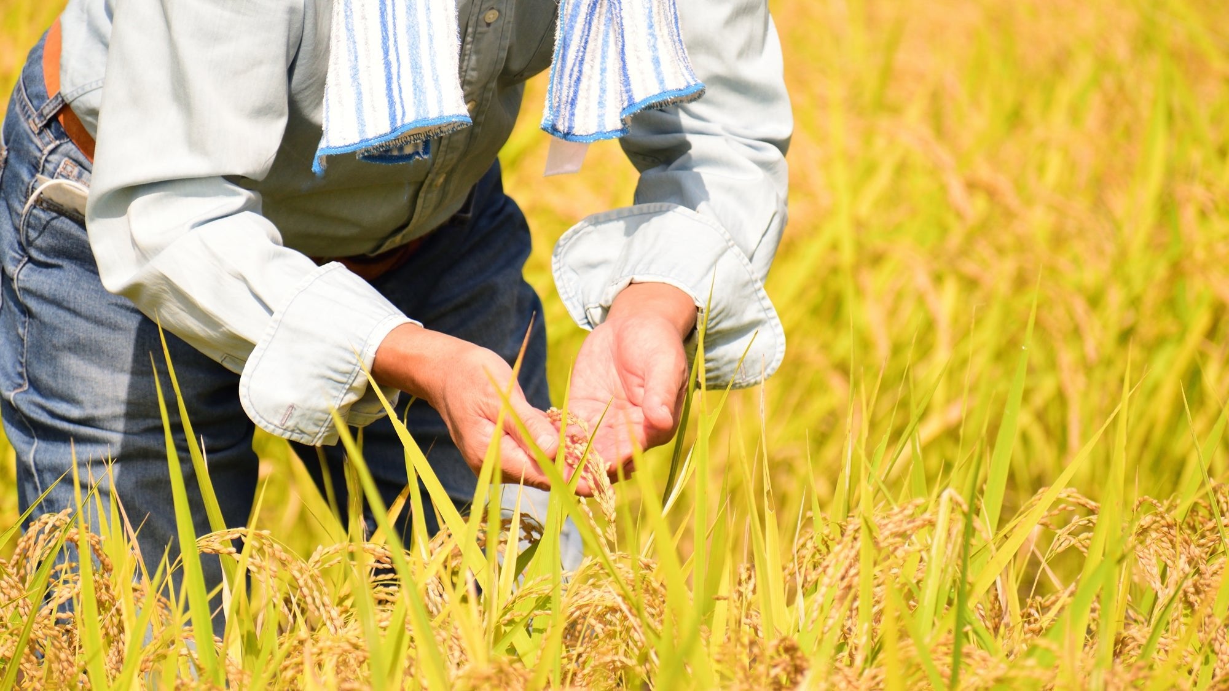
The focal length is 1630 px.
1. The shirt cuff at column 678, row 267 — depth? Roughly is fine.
around 103 centimetres
